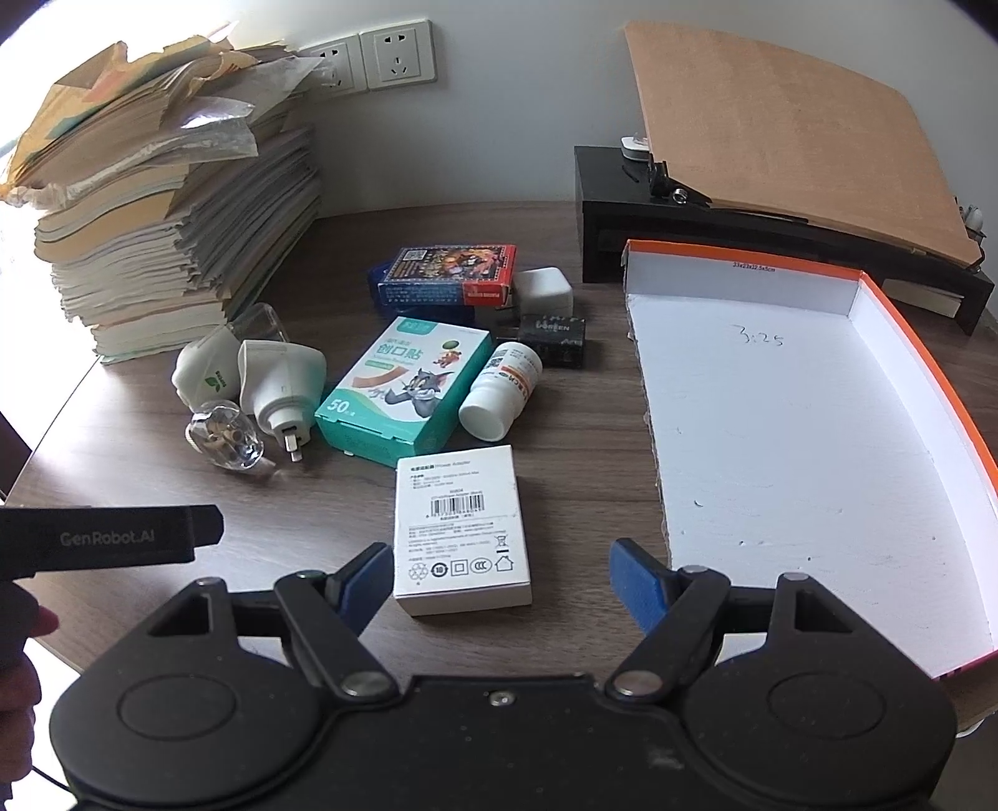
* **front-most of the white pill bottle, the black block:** The white pill bottle.
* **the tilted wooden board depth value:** 11.9 inches.
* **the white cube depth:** 12.7 inches.
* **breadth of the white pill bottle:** 1.2 inches.
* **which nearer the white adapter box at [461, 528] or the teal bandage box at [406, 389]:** The white adapter box.
